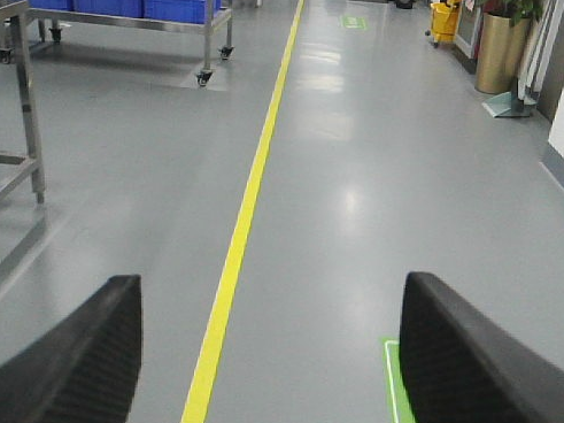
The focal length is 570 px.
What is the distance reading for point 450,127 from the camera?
3.46 metres

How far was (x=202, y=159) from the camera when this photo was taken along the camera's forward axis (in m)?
2.77

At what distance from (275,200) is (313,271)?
0.52 m

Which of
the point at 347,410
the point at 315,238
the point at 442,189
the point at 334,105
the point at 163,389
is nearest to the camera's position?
the point at 163,389

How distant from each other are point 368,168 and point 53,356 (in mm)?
2798

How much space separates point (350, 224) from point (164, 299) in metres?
0.94

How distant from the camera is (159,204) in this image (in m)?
2.16

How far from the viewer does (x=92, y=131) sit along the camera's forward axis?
8.968 ft

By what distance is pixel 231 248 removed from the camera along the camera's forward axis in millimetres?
2106

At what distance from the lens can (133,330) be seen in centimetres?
8.7

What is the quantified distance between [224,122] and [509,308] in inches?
74.69

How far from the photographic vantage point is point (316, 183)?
8.688 feet

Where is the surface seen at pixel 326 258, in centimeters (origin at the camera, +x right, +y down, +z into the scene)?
(16.4, 17.0, 210.4)

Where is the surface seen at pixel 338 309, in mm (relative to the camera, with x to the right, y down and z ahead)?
(179, 313, 1847)

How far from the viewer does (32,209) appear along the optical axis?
6.760 feet

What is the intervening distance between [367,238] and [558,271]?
2.312ft

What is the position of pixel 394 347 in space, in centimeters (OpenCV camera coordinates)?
(33.1, 40.0, 172.0)

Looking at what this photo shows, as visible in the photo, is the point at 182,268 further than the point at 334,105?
No

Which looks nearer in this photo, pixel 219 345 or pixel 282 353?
pixel 219 345

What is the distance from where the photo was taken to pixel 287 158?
2.87 meters

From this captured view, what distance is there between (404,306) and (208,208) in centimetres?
225.6

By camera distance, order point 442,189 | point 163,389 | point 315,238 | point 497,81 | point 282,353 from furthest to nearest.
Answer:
1. point 497,81
2. point 442,189
3. point 315,238
4. point 282,353
5. point 163,389

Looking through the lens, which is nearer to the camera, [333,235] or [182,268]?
[182,268]
